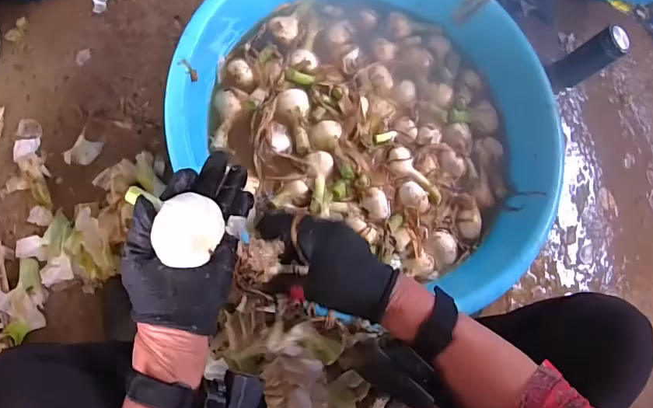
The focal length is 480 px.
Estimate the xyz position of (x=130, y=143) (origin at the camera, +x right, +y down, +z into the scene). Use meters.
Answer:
(-0.310, -0.100, 0.718)

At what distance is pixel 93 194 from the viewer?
69.0cm

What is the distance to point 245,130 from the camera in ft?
2.129

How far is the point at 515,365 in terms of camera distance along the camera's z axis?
0.353 m

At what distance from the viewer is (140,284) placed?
32.7 centimetres

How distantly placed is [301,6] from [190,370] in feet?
1.867

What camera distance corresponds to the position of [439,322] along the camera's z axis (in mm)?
365

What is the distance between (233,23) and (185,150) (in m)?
0.218

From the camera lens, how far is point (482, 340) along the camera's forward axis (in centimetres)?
36.3

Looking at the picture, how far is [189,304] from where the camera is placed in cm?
34.2

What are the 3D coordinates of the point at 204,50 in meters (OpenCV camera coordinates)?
(-0.158, -0.207, 0.605)

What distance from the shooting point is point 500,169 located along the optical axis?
2.337 feet

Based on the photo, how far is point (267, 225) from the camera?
1.447ft

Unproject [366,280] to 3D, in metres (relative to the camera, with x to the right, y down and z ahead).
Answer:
(0.034, 0.062, 0.389)
